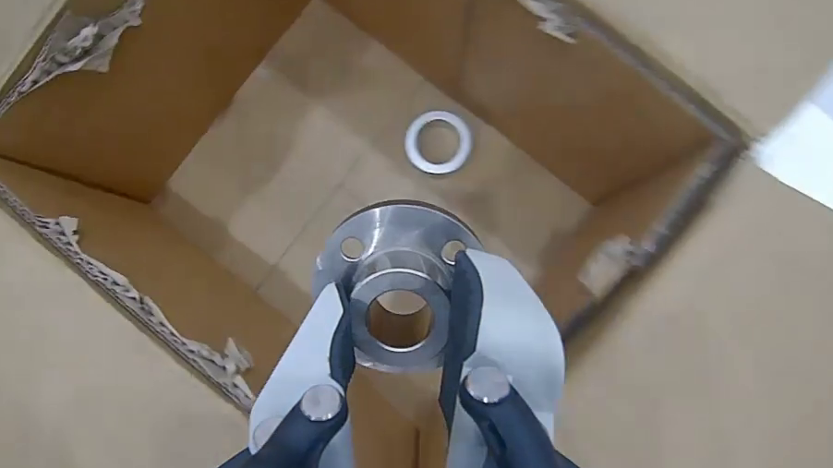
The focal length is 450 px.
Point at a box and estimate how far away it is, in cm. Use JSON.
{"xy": [180, 30], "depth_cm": 28.4}
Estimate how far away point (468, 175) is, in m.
0.359
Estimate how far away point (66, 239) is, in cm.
22.0
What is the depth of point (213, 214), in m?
0.367
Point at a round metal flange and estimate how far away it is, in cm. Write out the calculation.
Location: (393, 250)
Opposite edges: (360, 363), (417, 203)
Apparent size = sqrt((417 - 360)**2 + (363 - 203)**2) = 170 px
Real size ~ 4.9 cm
Distance from the camera = focal length * real size / apparent size = 450 * 4.9 / 170 = 13.0 cm
